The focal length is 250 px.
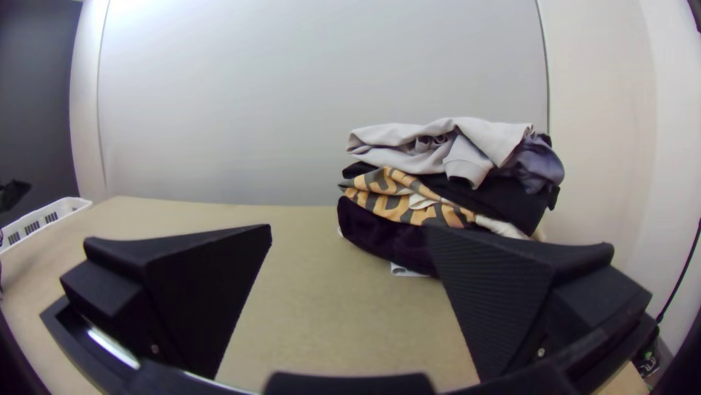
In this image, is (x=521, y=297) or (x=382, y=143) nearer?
(x=521, y=297)

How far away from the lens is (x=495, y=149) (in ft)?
0.799

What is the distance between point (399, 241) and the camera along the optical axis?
30.7 centimetres

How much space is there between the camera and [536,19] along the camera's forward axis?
529mm

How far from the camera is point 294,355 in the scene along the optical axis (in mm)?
184

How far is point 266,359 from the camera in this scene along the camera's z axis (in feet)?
0.573

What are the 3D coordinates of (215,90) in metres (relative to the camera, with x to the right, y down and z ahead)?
(-0.415, -0.237, 0.663)

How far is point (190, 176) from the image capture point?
732 millimetres

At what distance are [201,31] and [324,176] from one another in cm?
63.2

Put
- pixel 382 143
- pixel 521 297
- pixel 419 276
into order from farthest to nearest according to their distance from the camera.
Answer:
pixel 382 143
pixel 419 276
pixel 521 297

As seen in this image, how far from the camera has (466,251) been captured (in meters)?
0.073

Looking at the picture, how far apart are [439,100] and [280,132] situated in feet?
1.452

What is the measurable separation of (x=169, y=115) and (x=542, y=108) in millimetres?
1223

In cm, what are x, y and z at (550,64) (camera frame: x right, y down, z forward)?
(63.2, -32.9, 55.7)

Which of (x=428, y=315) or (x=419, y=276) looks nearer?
(x=428, y=315)

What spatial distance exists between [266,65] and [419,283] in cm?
64.5

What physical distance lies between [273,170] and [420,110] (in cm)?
44.2

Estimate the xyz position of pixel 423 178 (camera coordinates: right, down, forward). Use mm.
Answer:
(97, 15, 326)

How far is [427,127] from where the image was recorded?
1.019ft

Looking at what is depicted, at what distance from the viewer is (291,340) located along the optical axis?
0.665ft

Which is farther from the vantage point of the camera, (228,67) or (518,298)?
(228,67)

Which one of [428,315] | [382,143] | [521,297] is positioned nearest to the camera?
[521,297]

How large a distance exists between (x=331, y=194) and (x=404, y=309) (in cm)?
47.8
